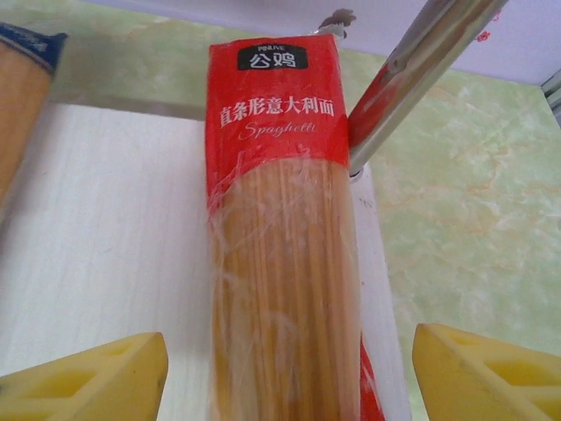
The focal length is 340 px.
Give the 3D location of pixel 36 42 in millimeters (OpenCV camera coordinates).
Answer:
(-125, -86, 171)

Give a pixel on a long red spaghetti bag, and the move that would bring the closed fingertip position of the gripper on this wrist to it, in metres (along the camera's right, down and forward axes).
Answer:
(280, 220), offset (-0.003, -0.032, 0.052)

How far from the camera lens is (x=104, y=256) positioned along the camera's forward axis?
6.22 inches

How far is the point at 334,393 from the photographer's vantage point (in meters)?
0.12

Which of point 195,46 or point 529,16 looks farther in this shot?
point 529,16

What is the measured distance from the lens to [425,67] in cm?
13.5

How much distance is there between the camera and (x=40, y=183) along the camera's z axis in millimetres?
164

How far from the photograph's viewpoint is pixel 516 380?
0.07 metres

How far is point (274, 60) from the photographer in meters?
0.19

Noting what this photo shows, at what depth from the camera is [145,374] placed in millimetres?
81

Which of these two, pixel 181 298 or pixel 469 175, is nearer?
pixel 181 298

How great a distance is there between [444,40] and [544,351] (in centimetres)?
27.8

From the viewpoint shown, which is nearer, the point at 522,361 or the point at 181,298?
the point at 522,361

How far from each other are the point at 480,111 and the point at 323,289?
0.36m

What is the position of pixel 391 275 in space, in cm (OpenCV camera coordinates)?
(8.5, 5.1, 26.7)

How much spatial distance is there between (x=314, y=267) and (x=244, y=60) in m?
0.13

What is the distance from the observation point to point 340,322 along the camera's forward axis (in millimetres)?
129

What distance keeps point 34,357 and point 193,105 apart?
0.21 metres
